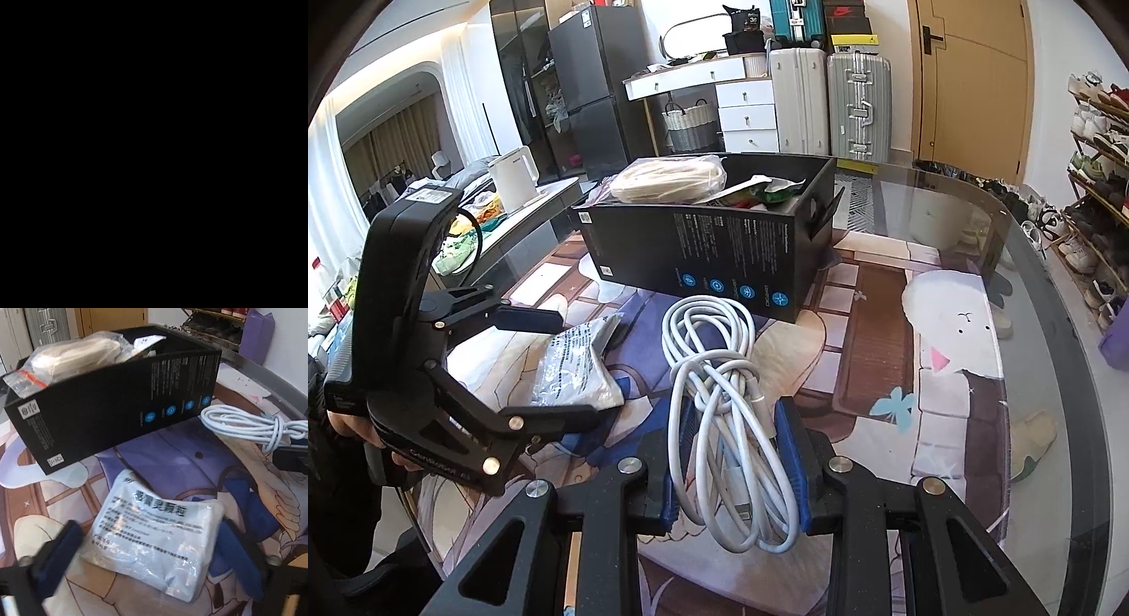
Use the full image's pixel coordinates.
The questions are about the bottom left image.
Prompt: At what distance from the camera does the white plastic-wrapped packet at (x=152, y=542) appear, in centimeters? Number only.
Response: 10.3

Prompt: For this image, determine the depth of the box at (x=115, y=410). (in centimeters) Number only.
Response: 13.6

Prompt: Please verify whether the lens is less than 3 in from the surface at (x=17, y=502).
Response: no

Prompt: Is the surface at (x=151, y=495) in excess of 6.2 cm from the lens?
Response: yes

